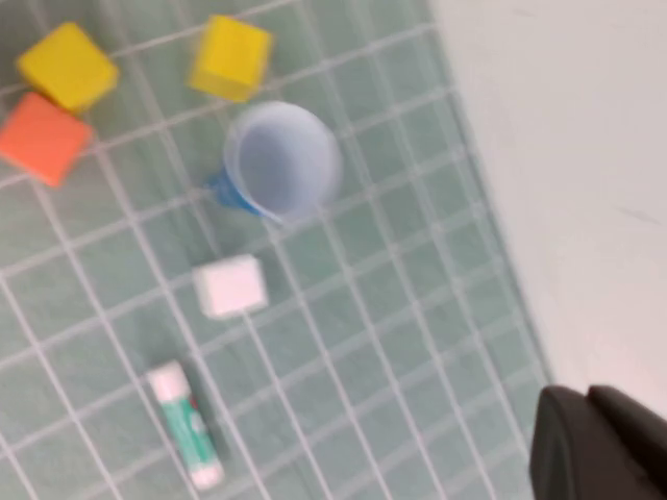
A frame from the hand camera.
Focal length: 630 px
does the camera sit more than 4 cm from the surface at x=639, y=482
Yes.
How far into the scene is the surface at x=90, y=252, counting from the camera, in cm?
Along the camera's viewing axis, the surface at x=90, y=252 is 39.7 cm out.
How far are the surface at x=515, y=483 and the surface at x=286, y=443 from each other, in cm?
Taking depth into account, the surface at x=515, y=483 and the surface at x=286, y=443 are 21.1 cm apart.
